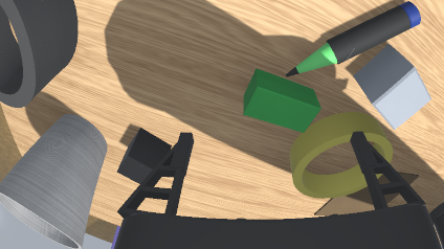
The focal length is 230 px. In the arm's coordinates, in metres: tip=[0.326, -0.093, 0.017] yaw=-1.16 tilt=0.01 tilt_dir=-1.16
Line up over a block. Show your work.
Block: at (280, 102)
Where the gripper would land: (273, 121)
Offset right in the image ≈ 0.003 m
Offset up in the image ≈ 0.015 m
Image right, in the arm's axes = (cos(yaw), sin(yaw)) = (cos(-1.16), sin(-1.16)) = (0.399, -0.917)
Image up, in the arm's axes = (-sin(yaw), cos(yaw)) = (0.917, 0.399)
Move = offset right * image right + offset up * image up = 0.003 * (0.399, -0.917) + 0.015 * (0.917, 0.399) = (0.015, 0.003) m
New position = tip + move = (0.326, -0.093) + (0.015, 0.003) = (0.341, -0.090) m
Distance to move = sqrt(0.015^2 + 0.003^2) = 0.015 m
Already lined up (within 0.02 m)? 0.015 < 0.02, so yes
